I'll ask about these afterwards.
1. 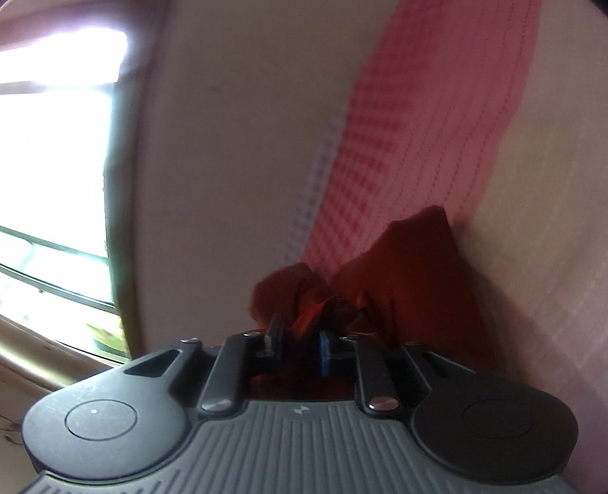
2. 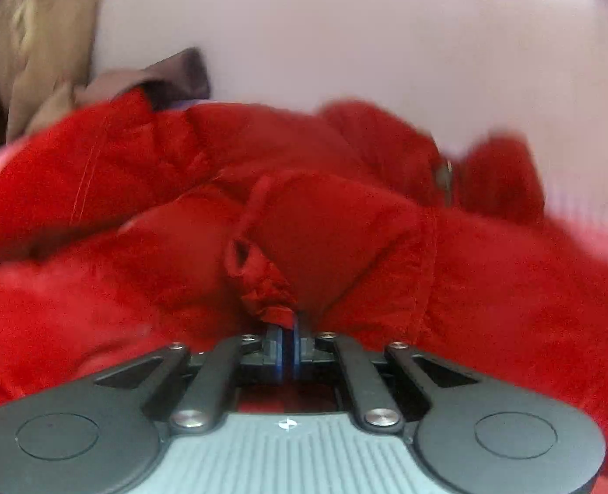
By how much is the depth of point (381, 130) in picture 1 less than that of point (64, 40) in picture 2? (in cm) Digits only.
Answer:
8.0
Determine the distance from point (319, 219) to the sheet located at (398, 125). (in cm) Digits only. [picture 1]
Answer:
24.4
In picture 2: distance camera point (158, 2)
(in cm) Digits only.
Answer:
39.4
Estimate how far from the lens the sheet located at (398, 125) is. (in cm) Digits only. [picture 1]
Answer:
28.3
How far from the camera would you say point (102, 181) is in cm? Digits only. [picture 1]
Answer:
45.3
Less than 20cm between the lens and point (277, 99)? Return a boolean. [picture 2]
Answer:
false
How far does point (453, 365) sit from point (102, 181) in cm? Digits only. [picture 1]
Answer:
61.7
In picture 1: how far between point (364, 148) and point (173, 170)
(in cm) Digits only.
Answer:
35.1
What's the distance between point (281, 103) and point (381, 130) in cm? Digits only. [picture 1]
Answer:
19.6
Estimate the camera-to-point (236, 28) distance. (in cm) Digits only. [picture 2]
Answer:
40.3
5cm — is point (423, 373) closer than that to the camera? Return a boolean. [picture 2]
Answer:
false
